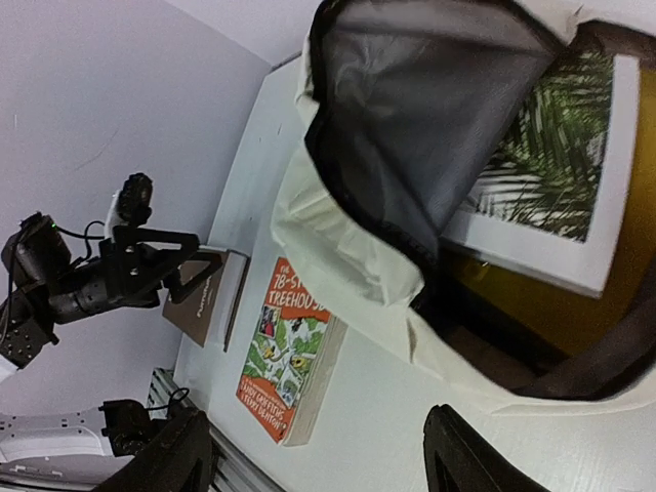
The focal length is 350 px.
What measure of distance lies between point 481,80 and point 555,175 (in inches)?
3.07

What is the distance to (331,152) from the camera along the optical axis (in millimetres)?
223

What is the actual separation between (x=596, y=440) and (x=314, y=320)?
285mm

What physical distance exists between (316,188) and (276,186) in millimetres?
255

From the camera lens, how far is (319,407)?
355 mm

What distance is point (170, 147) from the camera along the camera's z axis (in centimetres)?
65.8

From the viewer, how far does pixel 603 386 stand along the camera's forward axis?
149mm

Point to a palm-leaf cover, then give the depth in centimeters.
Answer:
[554, 154], 19.0 centimeters

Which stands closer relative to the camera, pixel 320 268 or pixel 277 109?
pixel 320 268

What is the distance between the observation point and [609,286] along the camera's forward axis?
16.9cm

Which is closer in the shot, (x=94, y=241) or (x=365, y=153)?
(x=365, y=153)

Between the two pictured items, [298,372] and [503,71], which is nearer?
[503,71]

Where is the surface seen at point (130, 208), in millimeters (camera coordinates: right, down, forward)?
(-203, -41, 340)

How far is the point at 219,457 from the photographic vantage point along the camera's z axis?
439 millimetres

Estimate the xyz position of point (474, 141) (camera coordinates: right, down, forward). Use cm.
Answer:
(9.6, -6.6, 20.1)

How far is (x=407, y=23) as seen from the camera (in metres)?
0.209

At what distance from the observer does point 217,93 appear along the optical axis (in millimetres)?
717

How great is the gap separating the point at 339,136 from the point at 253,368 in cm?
31.2
